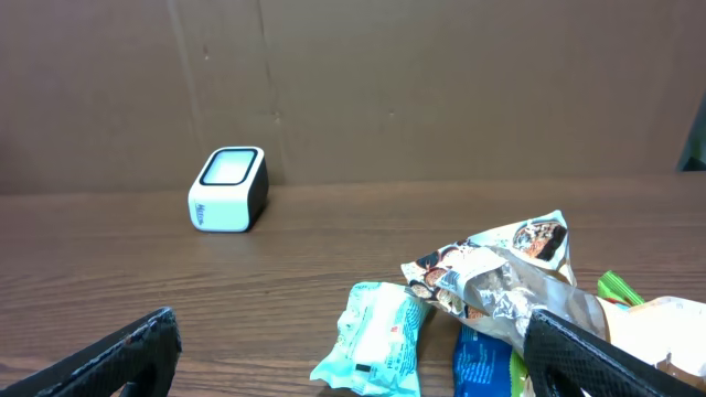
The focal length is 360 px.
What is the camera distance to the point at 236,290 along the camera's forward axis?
0.39 metres

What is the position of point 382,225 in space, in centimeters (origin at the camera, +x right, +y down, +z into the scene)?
(4.5, 4.0, 49.5)

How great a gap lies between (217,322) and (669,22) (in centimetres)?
70.4

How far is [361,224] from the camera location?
1.648ft

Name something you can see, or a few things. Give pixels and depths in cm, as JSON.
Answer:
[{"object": "scanner", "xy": [228, 191], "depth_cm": 48.8}, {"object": "teal packet", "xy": [374, 339], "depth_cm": 27.0}]

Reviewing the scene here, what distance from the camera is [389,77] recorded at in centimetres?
56.1

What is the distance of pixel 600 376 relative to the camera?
6.7 centimetres

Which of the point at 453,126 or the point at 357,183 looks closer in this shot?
the point at 453,126

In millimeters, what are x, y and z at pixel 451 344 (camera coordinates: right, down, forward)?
(88, 127, 306)

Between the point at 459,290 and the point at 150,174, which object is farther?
the point at 150,174

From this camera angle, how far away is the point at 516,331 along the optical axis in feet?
0.74

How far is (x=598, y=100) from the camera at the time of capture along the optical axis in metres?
0.55

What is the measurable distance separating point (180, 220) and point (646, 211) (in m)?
0.67

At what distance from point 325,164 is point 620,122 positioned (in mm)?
481

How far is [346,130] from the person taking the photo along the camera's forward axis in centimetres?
60.2

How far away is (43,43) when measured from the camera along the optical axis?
0.58 meters

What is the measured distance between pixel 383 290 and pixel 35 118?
2.327 feet

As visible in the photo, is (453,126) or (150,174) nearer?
(453,126)
